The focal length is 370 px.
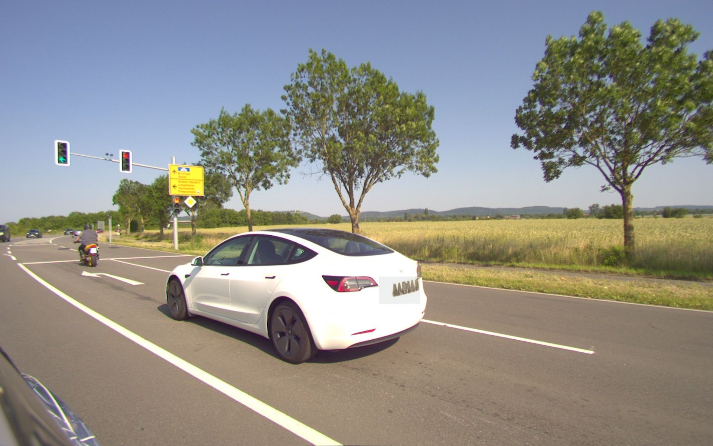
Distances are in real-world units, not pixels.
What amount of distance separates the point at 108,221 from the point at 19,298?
39316 millimetres

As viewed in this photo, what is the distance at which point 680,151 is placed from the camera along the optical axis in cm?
1502

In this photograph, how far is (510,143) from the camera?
712 inches

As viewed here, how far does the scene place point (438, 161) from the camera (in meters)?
24.9

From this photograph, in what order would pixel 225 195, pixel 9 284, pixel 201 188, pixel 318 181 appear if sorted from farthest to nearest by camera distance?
pixel 225 195 → pixel 318 181 → pixel 201 188 → pixel 9 284

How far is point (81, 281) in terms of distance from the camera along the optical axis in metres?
10.5

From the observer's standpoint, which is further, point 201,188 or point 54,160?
point 201,188

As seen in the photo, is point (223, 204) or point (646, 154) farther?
point (223, 204)

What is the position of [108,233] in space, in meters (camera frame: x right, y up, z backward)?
(-27.21, -1.32, -41.52)

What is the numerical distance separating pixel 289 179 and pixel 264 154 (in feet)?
9.94

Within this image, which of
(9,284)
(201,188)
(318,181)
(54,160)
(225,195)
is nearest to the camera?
(9,284)

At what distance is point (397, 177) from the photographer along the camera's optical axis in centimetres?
2170

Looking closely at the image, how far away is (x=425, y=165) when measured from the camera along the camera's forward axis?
26675 mm

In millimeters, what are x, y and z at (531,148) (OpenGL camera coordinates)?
(8863, 3512, -18205)

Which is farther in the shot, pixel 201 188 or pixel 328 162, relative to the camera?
pixel 201 188

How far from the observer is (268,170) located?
32439mm

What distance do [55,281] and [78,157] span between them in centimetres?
1419

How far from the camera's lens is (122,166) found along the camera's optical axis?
75.0 ft

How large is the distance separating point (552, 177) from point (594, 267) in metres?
5.40

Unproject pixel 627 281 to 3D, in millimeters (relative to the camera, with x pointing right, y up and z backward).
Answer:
(7952, -1685, -10668)

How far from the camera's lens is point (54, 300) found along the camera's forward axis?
25.2 ft

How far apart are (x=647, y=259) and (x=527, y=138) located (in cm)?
651

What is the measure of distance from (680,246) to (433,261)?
18587mm
